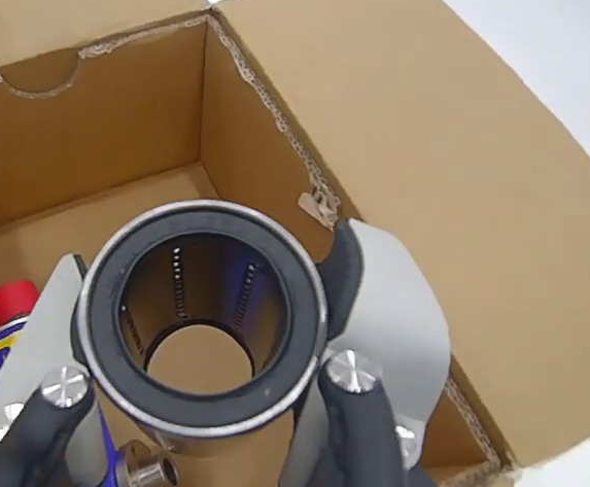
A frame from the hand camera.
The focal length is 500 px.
For this image, determine the depth of the spot at pixel (515,2).
Options: 1198 millimetres | 1803 millimetres
1803 millimetres
The spot at pixel (521,13) is how far from the camera?
Options: 1779 millimetres | 1026 millimetres
1779 millimetres
Between the spot at pixel (374,67) and the spot at pixel (207,63), how far is it?
Options: 238 millimetres | 113 millimetres
113 millimetres
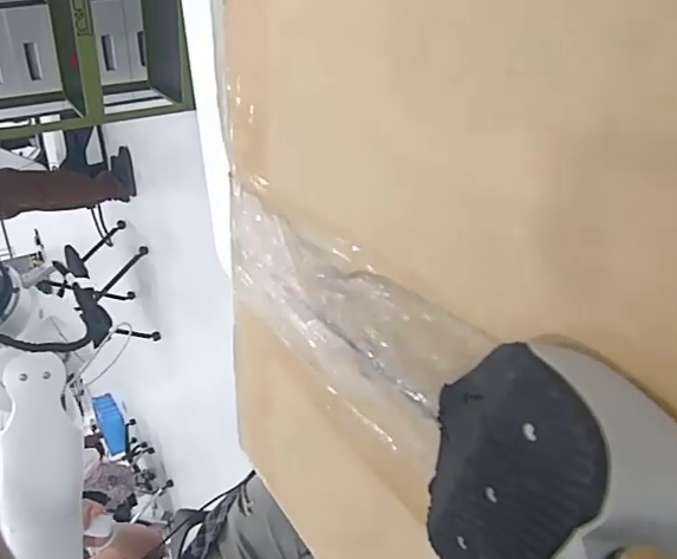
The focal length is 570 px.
For this image, determine the depth of the spot at pixel (533,427).
Options: 84 millimetres | 146 millimetres | 48 millimetres
84 millimetres
The spot at pixel (143,285) is how far from the camera?
Options: 935 millimetres | 3450 millimetres | 487 millimetres | 1796 millimetres
3450 millimetres
Between the spot at pixel (533,427) and the spot at pixel (646,452), how far is it? A rough figure will do.
14 millimetres
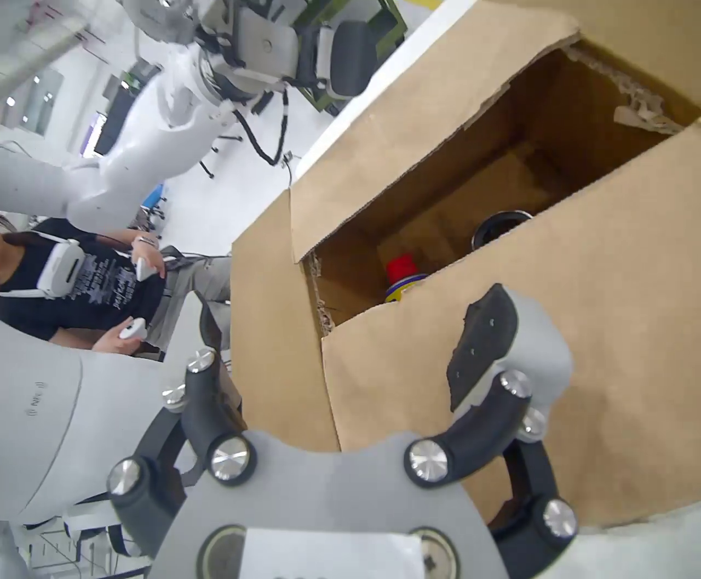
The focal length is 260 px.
For this image, determine the depth of the red cap near (402,267).
Options: 1481 millimetres | 862 millimetres | 502 millimetres | 292 millimetres
292 millimetres
The spot at pixel (319,401) is how far from the camera?
Options: 184 millimetres | 380 millimetres
184 millimetres
Between the spot at pixel (439,215) and the spot at pixel (169,91), how far is it?
Options: 163 millimetres | 75 millimetres | 777 millimetres | 356 millimetres
356 millimetres
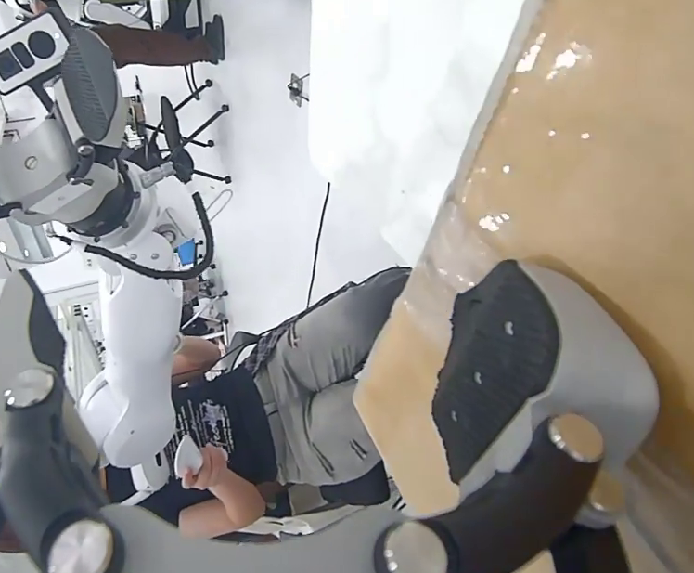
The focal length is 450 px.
For this image, determine the depth of the spot at pixel (144,317).
Options: 196 millimetres | 412 millimetres
412 millimetres
The spot at pixel (55,21) is how far from the camera?
Options: 254 millimetres | 157 millimetres | 98 millimetres | 409 millimetres
254 millimetres
Between the spot at pixel (503,363) and the spot at pixel (26,159), how far is it?
Options: 188 millimetres | 410 millimetres | 127 millimetres | 277 millimetres
277 millimetres
